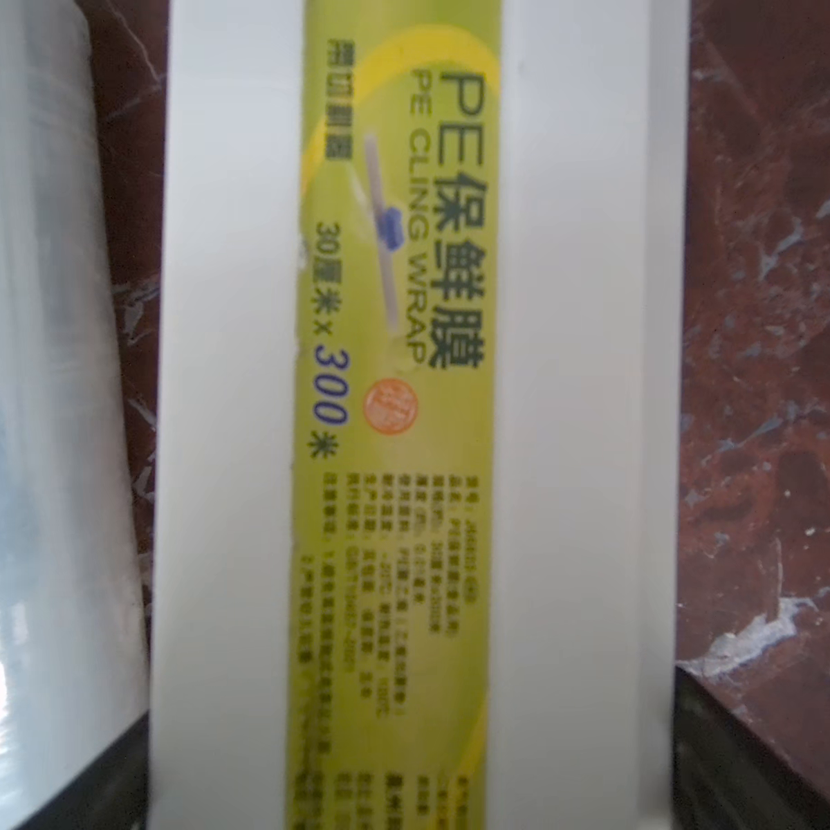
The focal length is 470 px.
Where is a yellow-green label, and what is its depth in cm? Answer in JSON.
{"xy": [400, 162], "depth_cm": 6.8}
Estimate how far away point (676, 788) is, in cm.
7.4
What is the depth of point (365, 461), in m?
0.068
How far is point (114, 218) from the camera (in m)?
0.143
